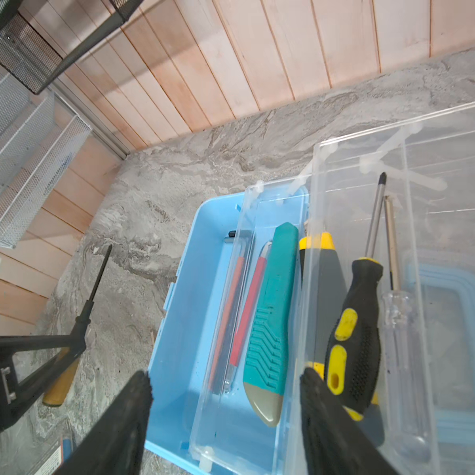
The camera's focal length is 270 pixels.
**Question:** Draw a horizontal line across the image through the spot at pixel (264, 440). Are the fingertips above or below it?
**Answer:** above

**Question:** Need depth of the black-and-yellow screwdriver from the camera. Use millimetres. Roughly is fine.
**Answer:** 139 mm

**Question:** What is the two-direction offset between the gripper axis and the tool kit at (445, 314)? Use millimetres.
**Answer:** 199 mm right, 75 mm down

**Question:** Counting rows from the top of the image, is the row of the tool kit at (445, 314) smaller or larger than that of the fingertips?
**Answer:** smaller

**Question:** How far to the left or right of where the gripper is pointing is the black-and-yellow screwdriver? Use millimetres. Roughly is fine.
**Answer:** 71 mm right

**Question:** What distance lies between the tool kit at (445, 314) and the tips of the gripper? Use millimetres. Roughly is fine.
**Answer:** 241 mm

